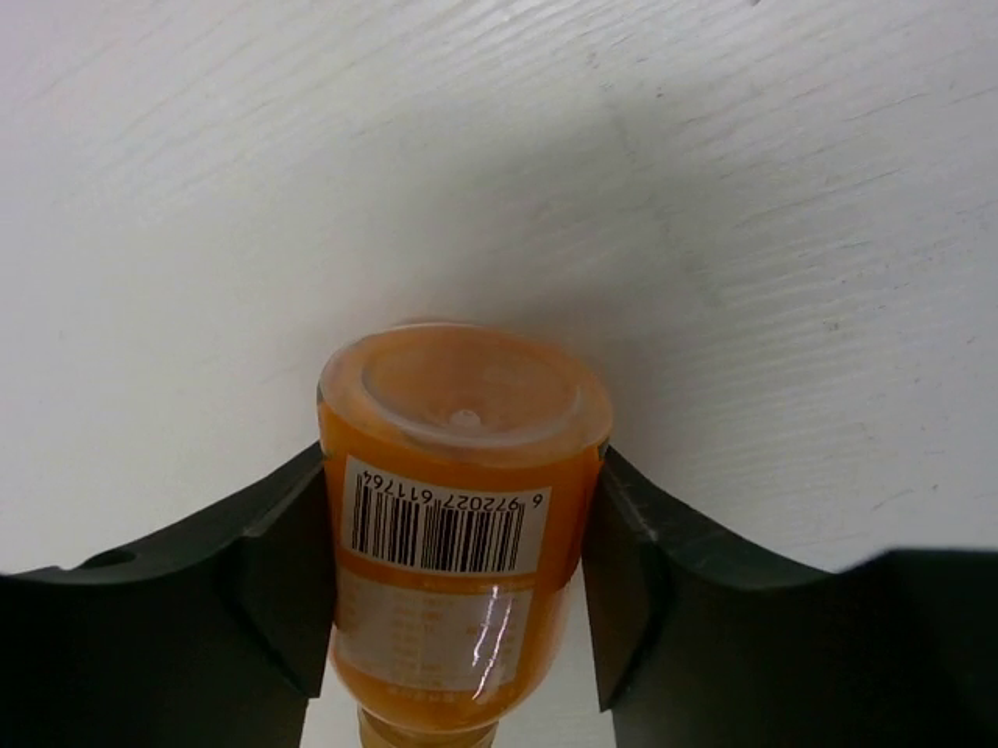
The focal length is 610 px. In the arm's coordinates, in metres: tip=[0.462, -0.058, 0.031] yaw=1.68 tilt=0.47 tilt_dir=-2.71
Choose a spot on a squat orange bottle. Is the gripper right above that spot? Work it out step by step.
Squat orange bottle: pixel (460, 532)
Going straight down, the gripper lands at: (465, 448)
Offset right in the image ~ 0.008 m
Offset up in the image ~ 0.012 m (measured in the arm's xy plane; from this camera angle, the point appears below the landing spot)
Image right, in the arm's axes = (cos(yaw), sin(yaw)) = (cos(1.68), sin(1.68)) = (-0.109, 0.994)
Image up, in the arm's axes = (-sin(yaw), cos(yaw)) = (-0.994, -0.109)
Move = offset right * image right + offset up * image up = 0.008 * (-0.109, 0.994) + 0.012 * (-0.994, -0.109) = (-0.013, 0.007) m
Target = tip + move = (0.462, -0.058) + (-0.013, 0.007) = (0.449, -0.051) m
Length of the move = sqrt((-0.013)**2 + 0.007**2) = 0.015 m
Lined up (within 0.02 m)? 0.015 < 0.02, so yes
